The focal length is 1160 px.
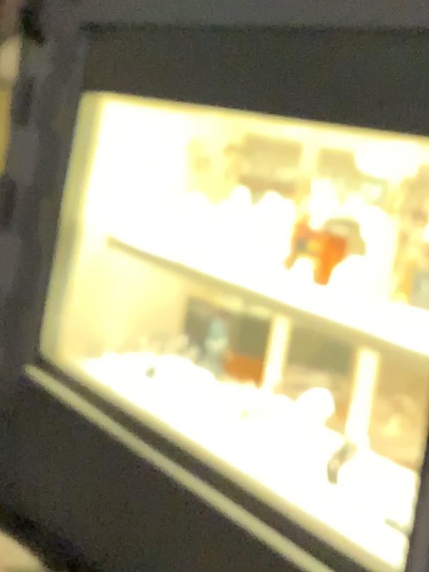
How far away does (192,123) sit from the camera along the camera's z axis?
15.0ft

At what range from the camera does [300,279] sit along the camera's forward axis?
4946 millimetres

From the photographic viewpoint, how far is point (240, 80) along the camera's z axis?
430 centimetres

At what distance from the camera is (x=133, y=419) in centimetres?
498

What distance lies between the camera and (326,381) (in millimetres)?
4656

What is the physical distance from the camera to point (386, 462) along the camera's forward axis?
430cm
